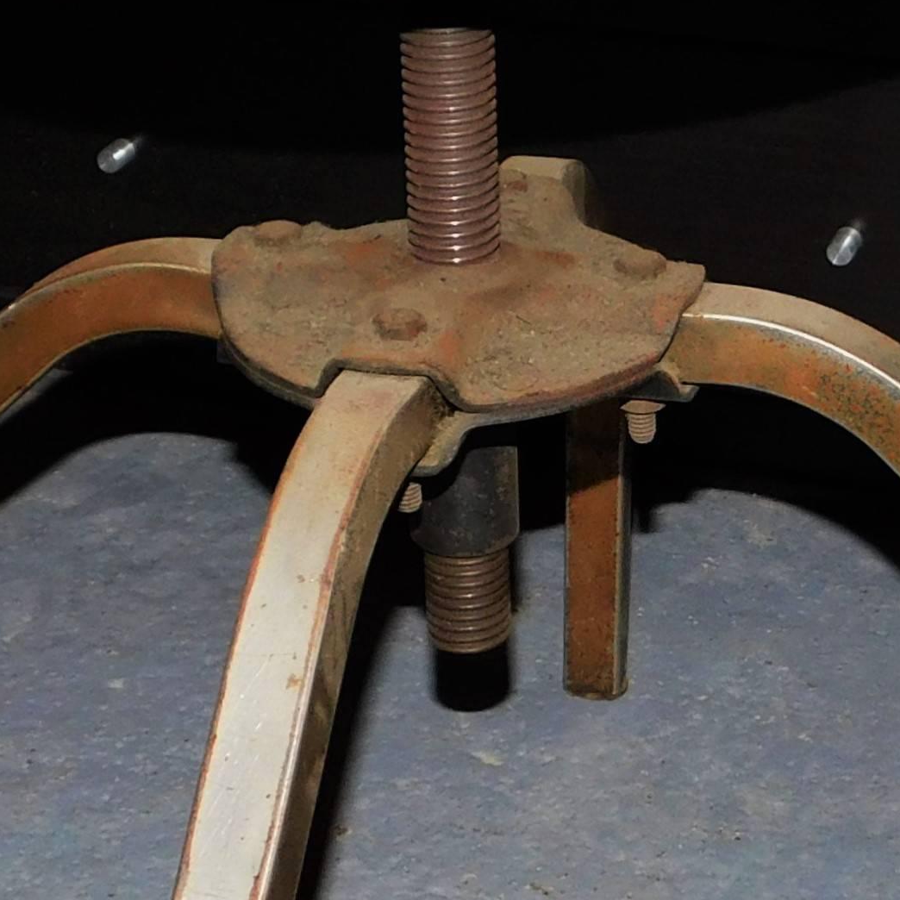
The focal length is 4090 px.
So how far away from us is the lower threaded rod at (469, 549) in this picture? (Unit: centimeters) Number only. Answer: 120
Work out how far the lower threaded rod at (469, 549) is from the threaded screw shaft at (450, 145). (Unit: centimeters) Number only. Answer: 14
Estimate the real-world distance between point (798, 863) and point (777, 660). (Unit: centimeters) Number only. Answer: 14
